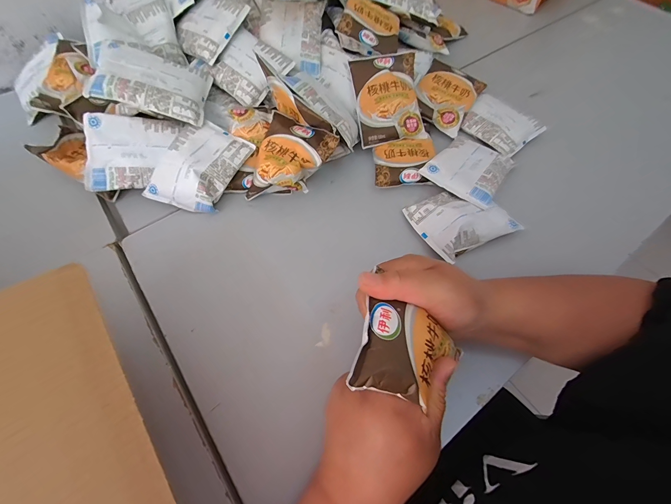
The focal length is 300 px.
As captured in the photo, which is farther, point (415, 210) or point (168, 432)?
point (415, 210)

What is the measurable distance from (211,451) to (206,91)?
43.7 centimetres

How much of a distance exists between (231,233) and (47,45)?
442 mm

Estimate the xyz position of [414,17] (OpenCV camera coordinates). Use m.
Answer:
(0.128, -0.379, 0.490)

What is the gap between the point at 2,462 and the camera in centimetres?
18.2

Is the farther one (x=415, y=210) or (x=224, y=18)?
(x=224, y=18)

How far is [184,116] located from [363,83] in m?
0.25

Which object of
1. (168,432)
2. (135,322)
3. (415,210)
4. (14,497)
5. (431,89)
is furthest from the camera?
(431,89)

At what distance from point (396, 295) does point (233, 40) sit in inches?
17.44

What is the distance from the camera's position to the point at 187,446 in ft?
0.90

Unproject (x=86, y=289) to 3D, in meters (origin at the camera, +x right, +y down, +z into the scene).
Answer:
(-0.208, 0.031, 0.253)

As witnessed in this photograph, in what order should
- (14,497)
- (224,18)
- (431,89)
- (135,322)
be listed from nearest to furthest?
(14,497) < (135,322) < (224,18) < (431,89)

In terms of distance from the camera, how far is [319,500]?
0.22 meters

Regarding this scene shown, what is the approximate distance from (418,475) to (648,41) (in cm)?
106.0

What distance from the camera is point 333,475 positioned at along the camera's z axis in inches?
8.58

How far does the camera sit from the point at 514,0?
2.144ft

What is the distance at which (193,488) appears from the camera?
0.26m

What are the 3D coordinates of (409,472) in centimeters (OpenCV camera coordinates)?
(4.9, 14.4, 19.8)

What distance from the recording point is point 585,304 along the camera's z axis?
0.27 meters

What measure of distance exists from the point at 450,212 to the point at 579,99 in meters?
1.05

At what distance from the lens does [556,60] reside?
0.86m

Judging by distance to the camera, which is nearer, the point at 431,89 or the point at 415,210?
the point at 415,210

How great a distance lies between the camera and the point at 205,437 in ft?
0.93
